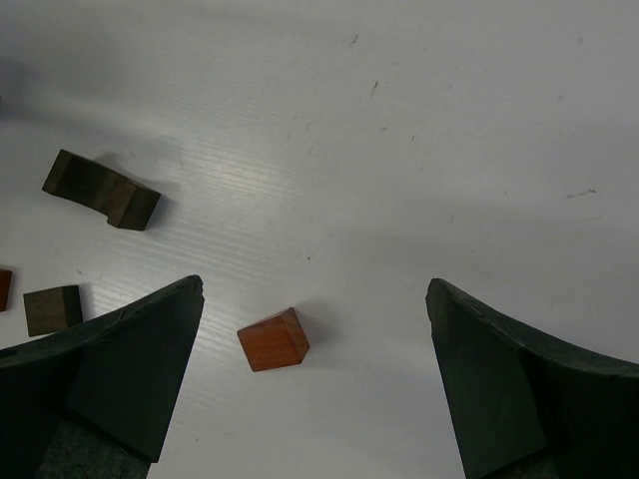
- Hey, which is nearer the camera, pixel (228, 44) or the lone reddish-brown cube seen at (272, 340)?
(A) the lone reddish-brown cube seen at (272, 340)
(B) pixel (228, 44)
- A
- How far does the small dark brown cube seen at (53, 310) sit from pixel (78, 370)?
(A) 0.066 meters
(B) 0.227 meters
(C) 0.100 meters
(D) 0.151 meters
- B
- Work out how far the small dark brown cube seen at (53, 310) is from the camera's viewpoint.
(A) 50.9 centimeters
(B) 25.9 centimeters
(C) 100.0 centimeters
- B
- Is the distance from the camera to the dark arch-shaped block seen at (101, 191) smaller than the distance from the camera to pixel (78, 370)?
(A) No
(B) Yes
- A
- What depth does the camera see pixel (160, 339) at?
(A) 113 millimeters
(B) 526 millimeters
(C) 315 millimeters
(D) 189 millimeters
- A
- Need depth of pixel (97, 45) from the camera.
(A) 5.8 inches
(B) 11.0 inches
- B
